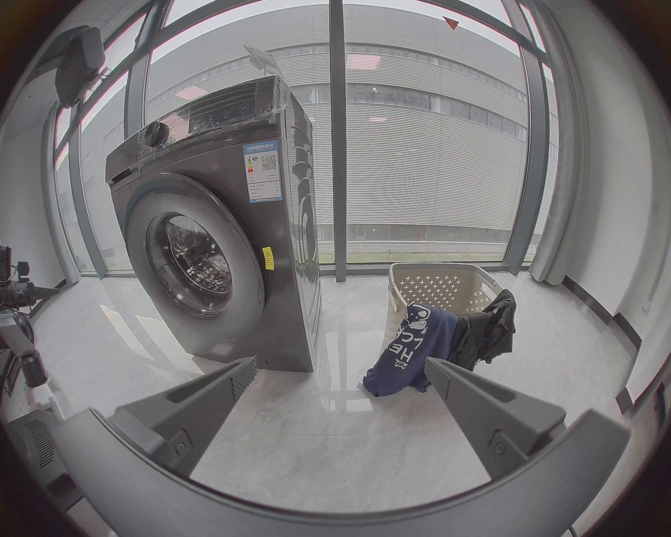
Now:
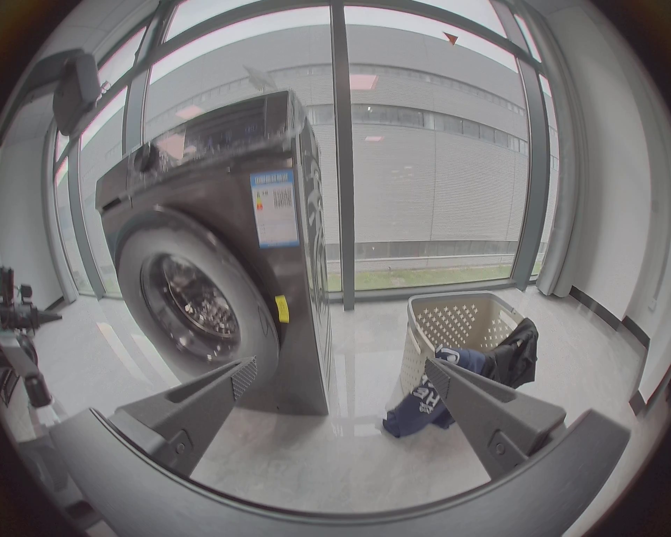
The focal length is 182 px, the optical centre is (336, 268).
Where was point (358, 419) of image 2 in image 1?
[341, 378]
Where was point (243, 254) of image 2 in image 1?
[236, 210]
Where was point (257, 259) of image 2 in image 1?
[248, 214]
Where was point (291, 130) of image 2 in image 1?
[277, 108]
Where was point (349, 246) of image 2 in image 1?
[341, 220]
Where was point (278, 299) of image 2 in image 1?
[265, 249]
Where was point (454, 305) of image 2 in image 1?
[436, 274]
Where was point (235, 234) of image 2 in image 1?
[230, 193]
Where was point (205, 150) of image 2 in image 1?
[207, 125]
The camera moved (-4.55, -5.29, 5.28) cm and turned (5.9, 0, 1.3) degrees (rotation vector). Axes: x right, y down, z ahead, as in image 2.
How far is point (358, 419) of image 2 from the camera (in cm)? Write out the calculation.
Same point in image 1: (341, 378)
Lens distortion: too large to triangulate
Estimated depth: about 51.2 cm
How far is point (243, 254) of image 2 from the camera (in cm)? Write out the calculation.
Same point in image 1: (236, 210)
Lens distortion: too large to triangulate
Estimated depth: about 28.4 cm
